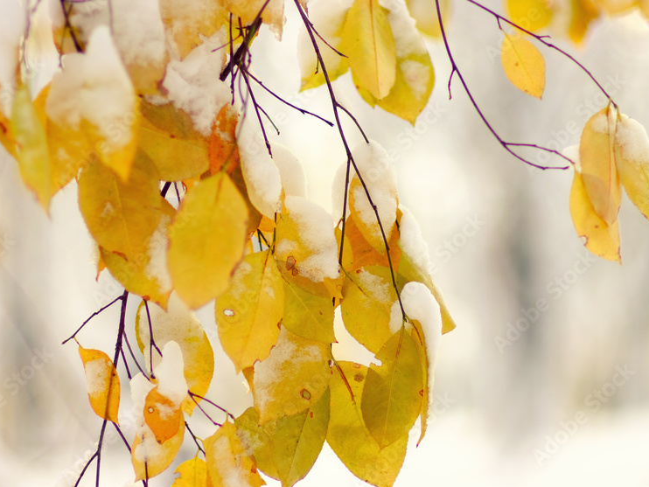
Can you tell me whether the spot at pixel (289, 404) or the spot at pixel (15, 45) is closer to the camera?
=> Measured from the camera, the closer of the spot at pixel (289, 404) and the spot at pixel (15, 45) is the spot at pixel (15, 45).
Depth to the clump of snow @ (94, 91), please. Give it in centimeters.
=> Judging by eye, the clump of snow @ (94, 91) is 27.9 centimeters from the camera.
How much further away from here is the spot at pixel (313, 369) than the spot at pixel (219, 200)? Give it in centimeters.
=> The additional distance from the camera to the spot at pixel (313, 369), beyond the spot at pixel (219, 200), is 10.7 centimeters.
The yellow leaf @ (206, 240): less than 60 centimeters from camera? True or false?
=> true
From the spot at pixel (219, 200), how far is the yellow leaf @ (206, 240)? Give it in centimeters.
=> The Euclidean distance from the spot at pixel (219, 200) to the yellow leaf @ (206, 240) measures 1.9 centimeters.
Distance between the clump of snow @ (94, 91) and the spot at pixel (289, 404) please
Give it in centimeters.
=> The distance of the clump of snow @ (94, 91) from the spot at pixel (289, 404) is about 19.9 centimeters.
